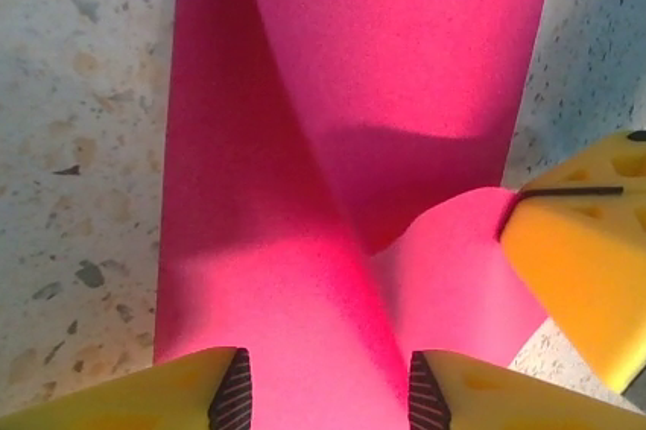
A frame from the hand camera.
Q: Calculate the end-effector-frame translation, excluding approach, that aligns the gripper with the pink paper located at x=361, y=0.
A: Right by 0.5 cm / up by 5.1 cm
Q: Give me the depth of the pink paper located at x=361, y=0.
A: Around 10.1 cm
